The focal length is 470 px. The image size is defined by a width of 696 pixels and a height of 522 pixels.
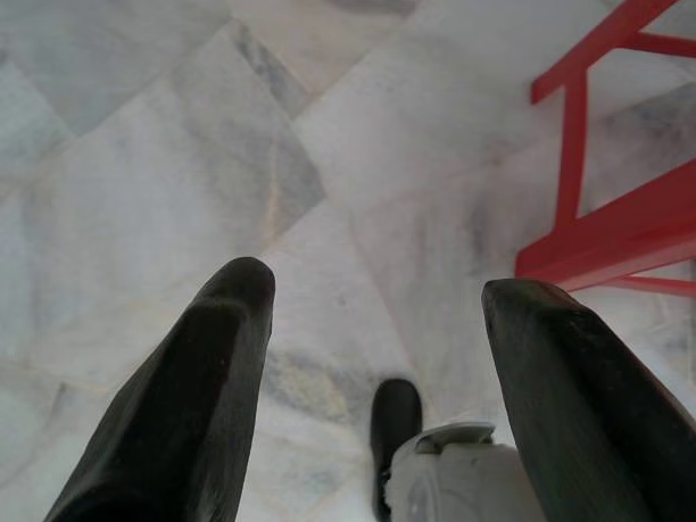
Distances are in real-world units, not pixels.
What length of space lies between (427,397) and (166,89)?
61.0 centimetres

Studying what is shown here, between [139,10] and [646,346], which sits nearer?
[646,346]

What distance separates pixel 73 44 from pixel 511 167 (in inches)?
29.24

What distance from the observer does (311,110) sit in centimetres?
70.5

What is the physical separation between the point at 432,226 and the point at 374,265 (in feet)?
0.335

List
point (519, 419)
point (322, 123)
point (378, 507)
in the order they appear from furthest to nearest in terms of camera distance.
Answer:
point (322, 123) > point (378, 507) > point (519, 419)

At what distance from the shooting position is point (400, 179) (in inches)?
27.03

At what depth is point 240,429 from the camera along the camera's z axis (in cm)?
7.4

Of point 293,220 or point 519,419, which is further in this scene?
point 293,220

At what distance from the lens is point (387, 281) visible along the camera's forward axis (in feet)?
2.182

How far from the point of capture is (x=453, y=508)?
0.250m

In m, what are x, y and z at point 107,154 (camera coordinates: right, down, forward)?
(-0.371, -0.165, 0.707)

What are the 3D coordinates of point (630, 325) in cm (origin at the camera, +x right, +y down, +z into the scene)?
(40.3, 9.3, 65.7)

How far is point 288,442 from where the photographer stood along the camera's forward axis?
2.082ft

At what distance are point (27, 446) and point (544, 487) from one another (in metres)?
0.788

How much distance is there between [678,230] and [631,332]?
326 millimetres

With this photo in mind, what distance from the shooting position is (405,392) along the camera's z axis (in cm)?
63.2

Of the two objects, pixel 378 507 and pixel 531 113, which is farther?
pixel 531 113

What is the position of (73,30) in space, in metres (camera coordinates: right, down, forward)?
(-0.467, -0.393, 0.777)

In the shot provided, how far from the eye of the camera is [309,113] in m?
0.704

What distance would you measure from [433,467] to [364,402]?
1.123 ft

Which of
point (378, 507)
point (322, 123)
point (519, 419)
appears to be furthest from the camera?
point (322, 123)

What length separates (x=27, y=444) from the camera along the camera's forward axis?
0.651m
